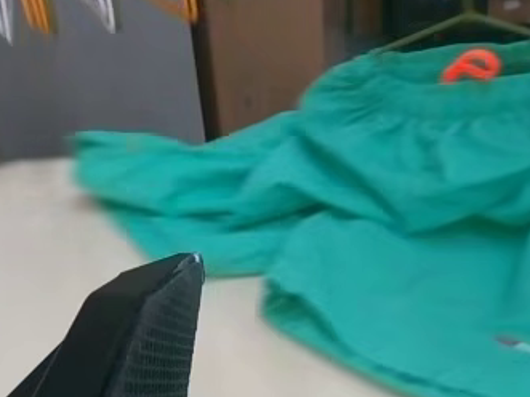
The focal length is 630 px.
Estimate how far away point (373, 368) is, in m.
0.327
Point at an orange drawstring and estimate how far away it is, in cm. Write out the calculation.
Location: (468, 68)
Edges: (448, 66), (501, 63)
Apparent size = √((501 - 448)² + (66 - 63)²) = 53 px
Real size ≈ 3.7 cm
Depth = focal length · real size / apparent size = 630 · 3.7 / 53 = 44.0 cm
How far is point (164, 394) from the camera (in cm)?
8.2
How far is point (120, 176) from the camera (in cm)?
49.8
